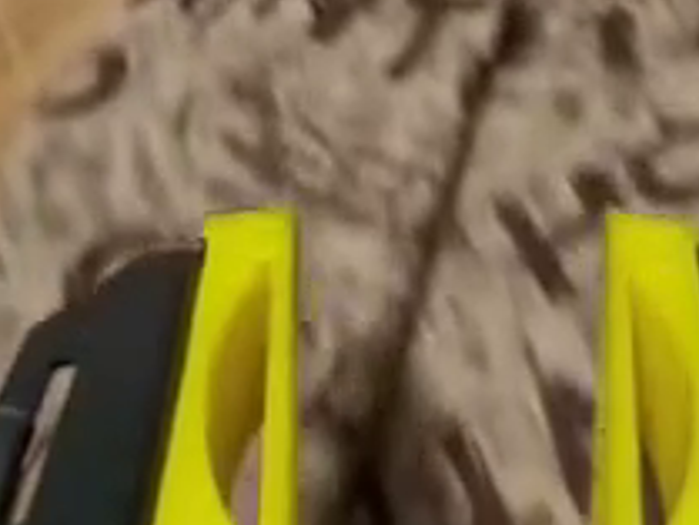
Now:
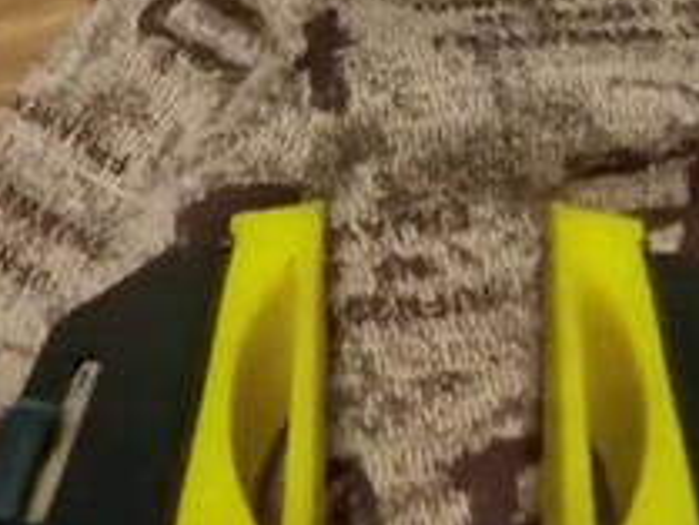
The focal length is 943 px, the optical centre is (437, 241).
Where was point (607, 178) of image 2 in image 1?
hidden
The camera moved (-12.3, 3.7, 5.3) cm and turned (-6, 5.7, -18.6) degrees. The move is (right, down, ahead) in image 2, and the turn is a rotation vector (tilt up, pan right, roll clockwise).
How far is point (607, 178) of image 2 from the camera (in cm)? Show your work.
Match in image 1: hidden, so can't triangulate
Depth by eye ≈ 19.8 cm
